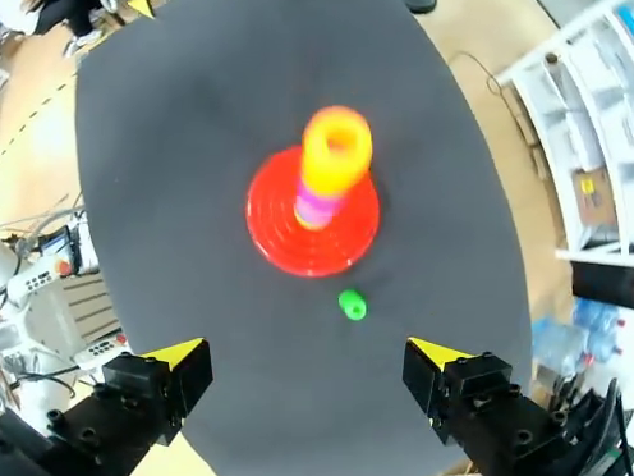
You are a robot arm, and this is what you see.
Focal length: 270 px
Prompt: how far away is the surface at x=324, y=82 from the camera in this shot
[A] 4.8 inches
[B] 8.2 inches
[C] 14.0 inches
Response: C

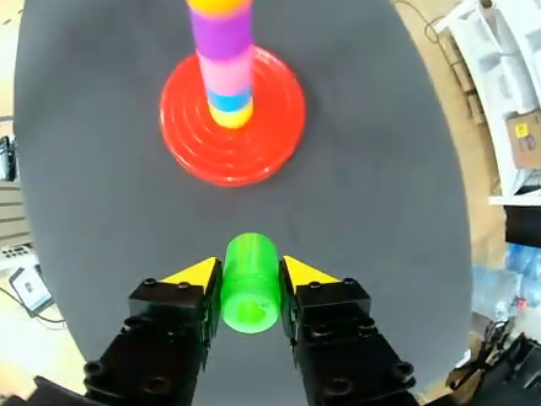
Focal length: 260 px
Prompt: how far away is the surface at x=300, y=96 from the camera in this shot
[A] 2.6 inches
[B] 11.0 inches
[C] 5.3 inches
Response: B

